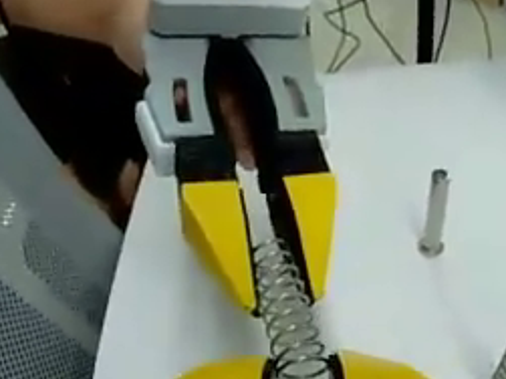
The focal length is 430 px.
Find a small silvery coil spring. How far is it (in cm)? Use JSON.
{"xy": [299, 357], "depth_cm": 12.1}
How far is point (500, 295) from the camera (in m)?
0.226
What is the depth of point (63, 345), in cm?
21.8
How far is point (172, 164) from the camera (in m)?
0.165
